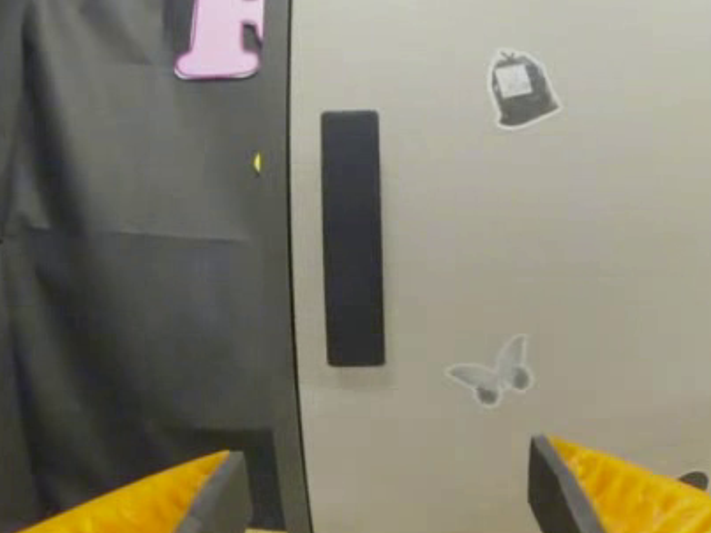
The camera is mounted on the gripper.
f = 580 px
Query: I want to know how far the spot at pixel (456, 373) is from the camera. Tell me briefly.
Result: Measured from the camera, the spot at pixel (456, 373) is 32.6 cm away.
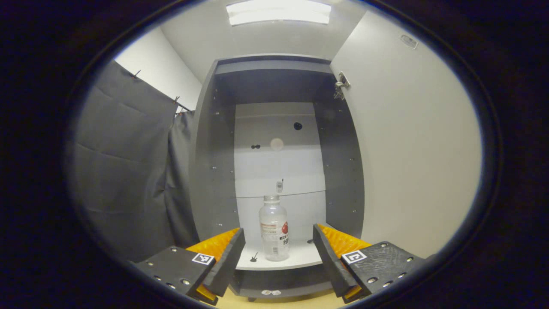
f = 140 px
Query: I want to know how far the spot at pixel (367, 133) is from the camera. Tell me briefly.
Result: Measured from the camera, the spot at pixel (367, 133) is 24.9 cm away.
